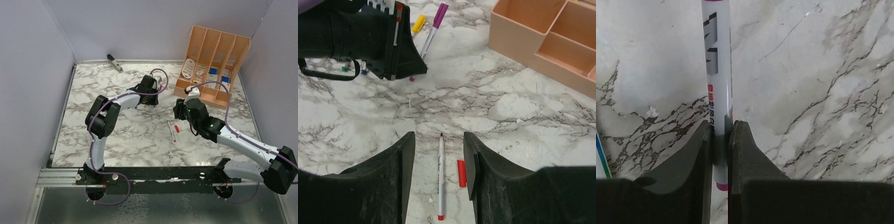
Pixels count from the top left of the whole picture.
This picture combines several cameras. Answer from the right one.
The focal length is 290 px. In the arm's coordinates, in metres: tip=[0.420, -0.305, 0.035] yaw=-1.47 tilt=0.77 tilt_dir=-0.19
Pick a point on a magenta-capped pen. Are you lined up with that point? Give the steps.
Magenta-capped pen: pixel (717, 59)
Going straight down, the gripper lands at: (717, 120)
Gap right in the picture ≈ -0.010 m
Gap up in the picture ≈ 0.036 m
Picture right, in the arm's axes = (cos(yaw), sin(yaw)) = (cos(-1.47), sin(-1.47)) = (0.101, -0.995)
Picture up, in the arm's axes = (-sin(yaw), cos(yaw)) = (0.995, 0.101)
Move = gap right × picture right + gap up × picture up = -0.010 × (0.101, -0.995) + 0.036 × (0.995, 0.101) = (0.035, 0.014) m
New position = tip + move = (0.420, -0.305) + (0.035, 0.014) = (0.455, -0.291) m
Length of the move = √(0.035² + 0.014²) = 0.038 m
Lined up (within 0.02 m)? 0.038 ≥ 0.02, so no
